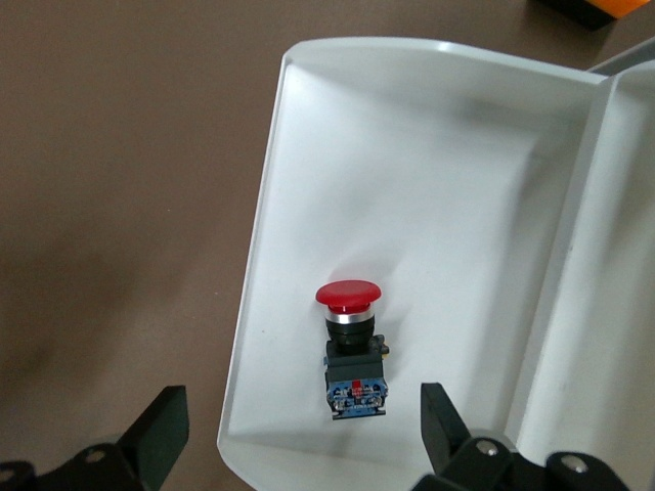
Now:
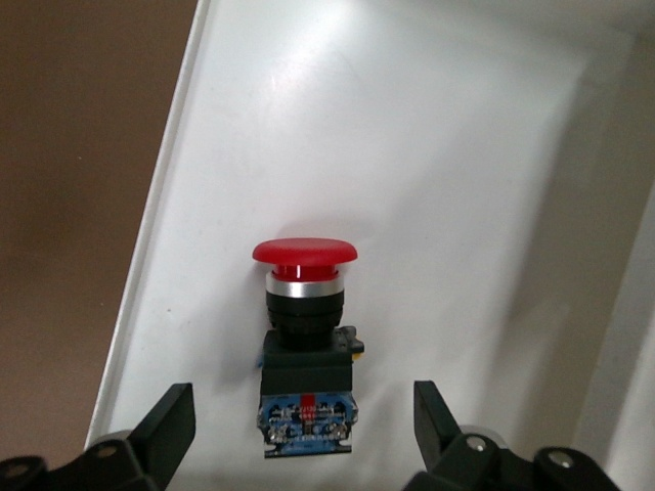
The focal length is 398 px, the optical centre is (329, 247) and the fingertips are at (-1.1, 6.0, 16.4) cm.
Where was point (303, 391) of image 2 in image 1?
[353, 379]
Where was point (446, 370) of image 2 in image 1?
[447, 362]
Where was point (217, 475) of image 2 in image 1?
[301, 431]
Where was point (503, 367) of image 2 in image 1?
[485, 360]
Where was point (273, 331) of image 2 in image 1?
[332, 342]
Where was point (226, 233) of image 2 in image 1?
[296, 280]
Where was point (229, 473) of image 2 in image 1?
[309, 430]
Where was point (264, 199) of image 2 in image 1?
[319, 256]
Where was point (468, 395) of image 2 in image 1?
[463, 379]
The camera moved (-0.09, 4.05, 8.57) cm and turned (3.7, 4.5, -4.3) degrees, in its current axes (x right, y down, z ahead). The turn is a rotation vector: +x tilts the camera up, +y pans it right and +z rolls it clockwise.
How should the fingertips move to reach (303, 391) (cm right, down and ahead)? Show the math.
Match in image 1: (353, 379)
Lens distortion: small
With the camera's turn undone = (353, 379) rotated by (-3.7, -4.5, 4.3) degrees = (311, 408)
Shift in y = 408 − 391 = 17 px
Pixels from centre = 408 − 247 = 161 px
Depth = (focal length × move down − pixels from centre × move ahead) ÷ shift = (398 × 4.05 − 161 × 8.57) ÷ 17 = (1611.9 − 1379.77) ÷ 17 = 232.13 ÷ 17 = 13.7 cm
Right of the camera = (x − centre x) × depth ÷ focal length = (303 − 329) × 13.7 ÷ 398 = -0.9 cm
Down from the camera = (y − centre y) × depth ÷ focal length = (391 − 247) × 13.7 ÷ 398 = 5.0 cm
Offset = (right, down, depth) − fingertips = (-0.9, 5.0, 13.7) − (-1.1, 6.0, 16.4) = (0.2, -1.0, -2.7) cm
Between the fingers? maybe
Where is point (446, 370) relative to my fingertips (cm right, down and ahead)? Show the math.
Match in image 1: (447, 362)
Lens distortion: small
With the camera's turn undone = (447, 362) rotated by (-3.7, -4.5, 4.3) degrees = (406, 395)
Shift in x = 406 − 446 = -40 px
Pixels from centre = 406 − 329 = 77 px
Depth = (focal length × move right − pixels from centre × move ahead) ÷ shift = (398 × (-0.09) − 77 × 8.57) ÷ (-40) = (-35.82 − 659.89) ÷ (-40) = -695.71 ÷ (-40) = 17.4 cm
Right of the camera = (x − centre x) × depth ÷ focal length = (446 − 329) × 17.4 ÷ 398 = 5.1 cm
Down from the camera = (y − centre y) × depth ÷ focal length = (370 − 247) × 17.4 ÷ 398 = 5.4 cm
Offset = (right, down, depth) − fingertips = (5.1, 5.4, 17.4) − (-1.1, 6.0, 16.4) = (6.2, -0.6, 1.0) cm
Between the fingers? no
